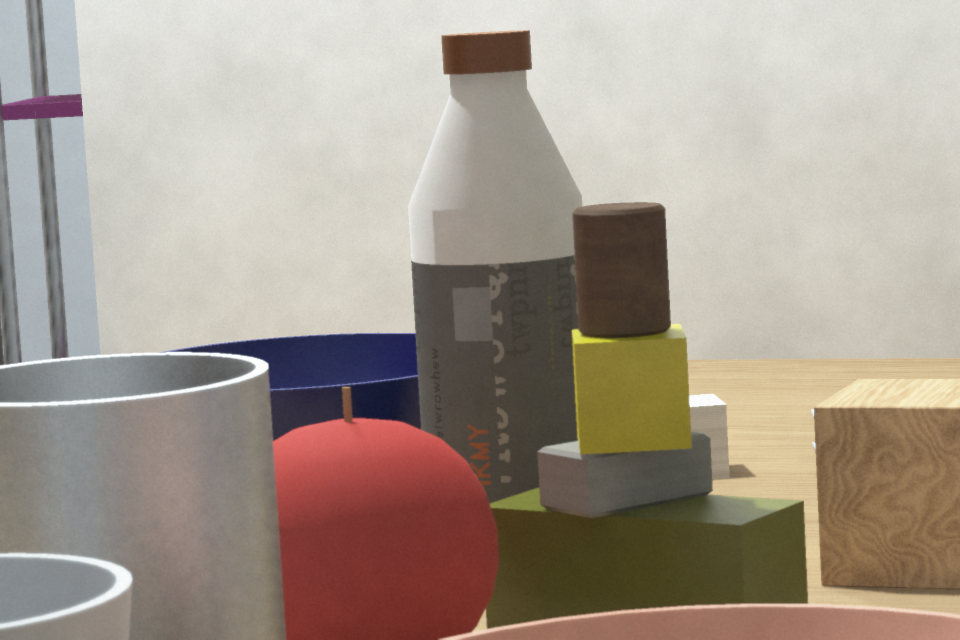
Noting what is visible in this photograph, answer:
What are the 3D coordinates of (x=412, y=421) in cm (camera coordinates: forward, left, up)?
(103.1, 2.4, -3.6)

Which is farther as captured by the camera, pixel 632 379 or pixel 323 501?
pixel 632 379

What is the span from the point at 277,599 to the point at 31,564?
13.0cm

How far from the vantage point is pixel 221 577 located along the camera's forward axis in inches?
27.72

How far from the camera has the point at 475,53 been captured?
0.953 metres

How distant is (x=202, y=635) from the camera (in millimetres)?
701

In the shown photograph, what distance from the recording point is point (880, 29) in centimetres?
144.2

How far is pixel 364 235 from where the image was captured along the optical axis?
1.553 meters

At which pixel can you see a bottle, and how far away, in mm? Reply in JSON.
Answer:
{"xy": [494, 269], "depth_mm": 946}

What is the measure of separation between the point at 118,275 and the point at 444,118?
67.2cm

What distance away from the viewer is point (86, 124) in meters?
1.601

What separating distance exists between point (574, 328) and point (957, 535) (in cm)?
14.4

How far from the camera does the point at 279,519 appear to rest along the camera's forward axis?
81.7cm

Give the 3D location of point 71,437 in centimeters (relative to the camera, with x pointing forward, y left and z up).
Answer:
(68.6, 9.8, -2.8)

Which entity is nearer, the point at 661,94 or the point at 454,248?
the point at 454,248

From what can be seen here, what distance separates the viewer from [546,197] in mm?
950

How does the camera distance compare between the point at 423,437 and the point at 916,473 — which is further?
the point at 916,473

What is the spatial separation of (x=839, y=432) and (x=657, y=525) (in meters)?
0.097
